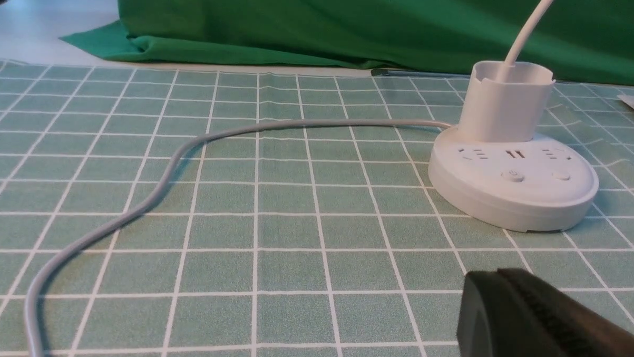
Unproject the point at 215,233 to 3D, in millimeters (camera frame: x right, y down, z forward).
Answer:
(-73, 40, 339)

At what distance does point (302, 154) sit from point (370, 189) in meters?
0.076

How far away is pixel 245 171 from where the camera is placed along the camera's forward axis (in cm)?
40.8

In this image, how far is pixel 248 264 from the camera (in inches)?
12.44

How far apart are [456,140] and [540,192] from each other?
0.087m

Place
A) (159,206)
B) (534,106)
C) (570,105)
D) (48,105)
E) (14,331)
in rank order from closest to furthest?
1. (14,331)
2. (159,206)
3. (534,106)
4. (48,105)
5. (570,105)

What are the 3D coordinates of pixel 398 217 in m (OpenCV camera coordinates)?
(0.063, 0.030, 0.370)

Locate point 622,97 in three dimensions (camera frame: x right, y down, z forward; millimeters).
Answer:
(374, -99, 587)

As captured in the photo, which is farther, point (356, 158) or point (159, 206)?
point (356, 158)

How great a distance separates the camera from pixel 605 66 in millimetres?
623

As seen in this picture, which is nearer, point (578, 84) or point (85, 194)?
point (85, 194)

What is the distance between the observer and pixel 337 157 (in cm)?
43.7

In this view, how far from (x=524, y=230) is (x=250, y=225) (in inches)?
8.17

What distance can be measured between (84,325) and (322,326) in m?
0.135

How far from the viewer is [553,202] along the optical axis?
0.355m

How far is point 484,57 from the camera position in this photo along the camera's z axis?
620mm

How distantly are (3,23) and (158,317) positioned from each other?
1.961 ft

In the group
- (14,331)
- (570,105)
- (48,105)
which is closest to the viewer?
(14,331)

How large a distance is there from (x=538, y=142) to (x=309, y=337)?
280mm

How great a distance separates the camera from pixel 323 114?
50.9 cm

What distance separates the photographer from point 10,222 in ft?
1.094

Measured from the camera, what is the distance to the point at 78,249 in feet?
1.036

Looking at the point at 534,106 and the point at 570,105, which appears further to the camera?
the point at 570,105
